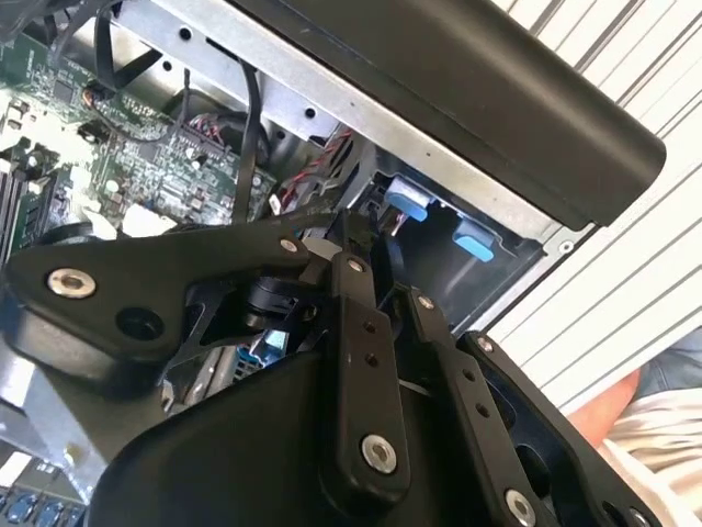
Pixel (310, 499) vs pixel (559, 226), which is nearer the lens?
Pixel (310, 499) is closer to the camera.
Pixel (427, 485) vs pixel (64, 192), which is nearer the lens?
Pixel (427, 485) is closer to the camera.
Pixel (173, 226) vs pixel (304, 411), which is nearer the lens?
Pixel (304, 411) is closer to the camera.
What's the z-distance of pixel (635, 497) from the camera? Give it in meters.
Maybe 0.084 m.
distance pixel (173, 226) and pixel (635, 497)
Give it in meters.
They're about 0.309 m apart.
